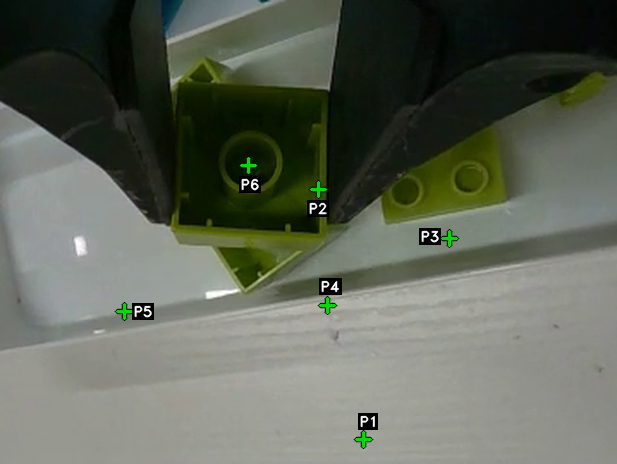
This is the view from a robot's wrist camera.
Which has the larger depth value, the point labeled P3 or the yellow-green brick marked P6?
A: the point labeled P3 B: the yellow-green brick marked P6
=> A
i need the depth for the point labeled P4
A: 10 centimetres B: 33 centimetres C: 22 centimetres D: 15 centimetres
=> C
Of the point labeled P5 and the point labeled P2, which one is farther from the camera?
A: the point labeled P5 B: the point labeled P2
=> A
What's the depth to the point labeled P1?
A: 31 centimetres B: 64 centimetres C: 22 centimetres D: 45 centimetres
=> C
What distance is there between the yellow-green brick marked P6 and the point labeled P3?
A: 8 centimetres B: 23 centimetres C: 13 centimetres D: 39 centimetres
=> A
